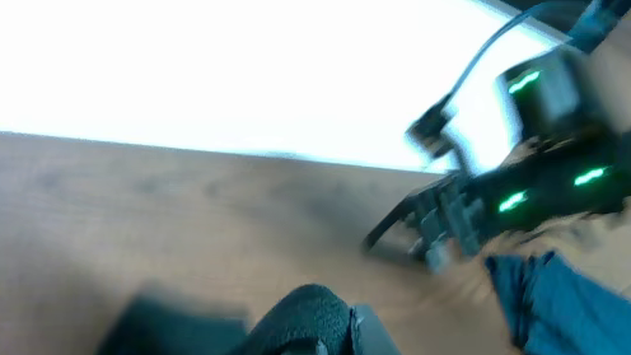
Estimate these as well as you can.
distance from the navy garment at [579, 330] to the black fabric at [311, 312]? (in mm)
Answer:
Looks like 776 mm.
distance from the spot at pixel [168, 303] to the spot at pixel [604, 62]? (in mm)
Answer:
Looks like 1047 mm.
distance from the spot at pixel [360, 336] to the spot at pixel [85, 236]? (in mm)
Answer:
Looks like 501 mm.
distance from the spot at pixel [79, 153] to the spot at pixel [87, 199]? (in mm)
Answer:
Looks like 86 mm.
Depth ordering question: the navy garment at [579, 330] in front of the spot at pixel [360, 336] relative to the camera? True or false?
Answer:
False.
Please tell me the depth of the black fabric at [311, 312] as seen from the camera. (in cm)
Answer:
The camera is 9 cm from the black fabric at [311, 312].
